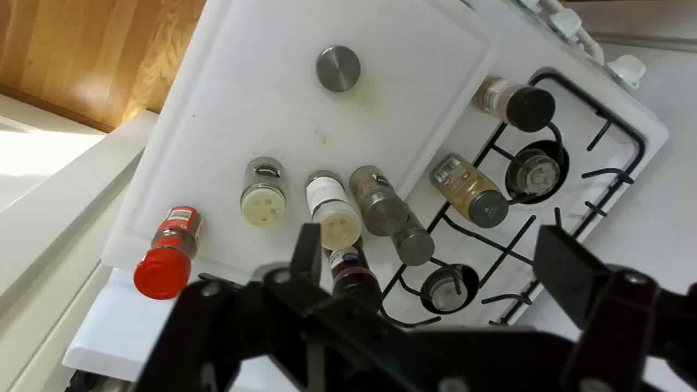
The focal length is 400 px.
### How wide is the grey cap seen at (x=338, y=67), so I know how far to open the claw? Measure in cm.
4.5 cm wide.

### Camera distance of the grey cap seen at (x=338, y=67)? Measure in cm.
Depth: 40.0 cm.

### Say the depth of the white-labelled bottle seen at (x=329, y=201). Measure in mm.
Depth: 385 mm.

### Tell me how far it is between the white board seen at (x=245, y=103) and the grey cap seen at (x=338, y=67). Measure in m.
Best guess: 0.102 m.

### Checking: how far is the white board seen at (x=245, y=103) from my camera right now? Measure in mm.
411 mm or so.

